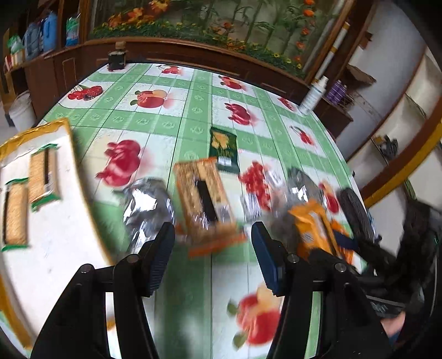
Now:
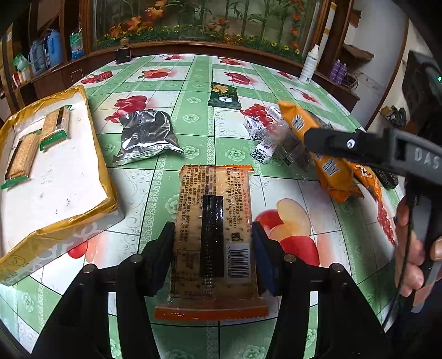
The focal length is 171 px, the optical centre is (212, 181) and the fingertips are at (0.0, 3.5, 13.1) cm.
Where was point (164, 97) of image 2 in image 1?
[159, 149]
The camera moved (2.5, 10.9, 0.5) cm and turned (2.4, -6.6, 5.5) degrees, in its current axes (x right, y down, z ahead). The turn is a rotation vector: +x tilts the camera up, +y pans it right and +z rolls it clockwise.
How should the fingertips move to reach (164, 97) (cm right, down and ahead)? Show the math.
In image 1: (159, 149)
Lens distortion: too large to triangulate
Depth by eye ≈ 25.7 cm
Right of the camera ≈ -8.2 cm
Down from the camera ≈ -14.1 cm
Offset = (right, down, depth) - fingertips = (-8.2, -14.1, 25.7) - (0.0, 3.5, 13.1) = (-8.2, -17.6, 12.6) cm
Between the fingers? no
